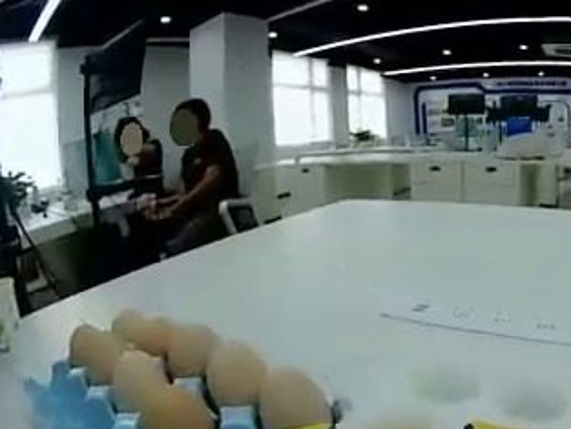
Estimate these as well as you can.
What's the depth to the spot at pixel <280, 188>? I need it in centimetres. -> 358 centimetres.
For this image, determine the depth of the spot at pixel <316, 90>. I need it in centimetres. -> 609 centimetres.
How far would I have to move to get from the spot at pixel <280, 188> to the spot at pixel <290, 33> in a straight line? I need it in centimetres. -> 322 centimetres.
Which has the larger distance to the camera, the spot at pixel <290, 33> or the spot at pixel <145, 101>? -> The spot at pixel <290, 33>.
